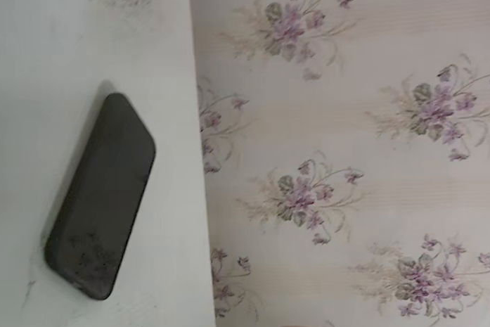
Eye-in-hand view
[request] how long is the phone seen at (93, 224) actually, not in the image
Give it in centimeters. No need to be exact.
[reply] Somewhere around 15 centimeters.
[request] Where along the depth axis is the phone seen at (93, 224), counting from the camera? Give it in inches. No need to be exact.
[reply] 14 inches, roughly.
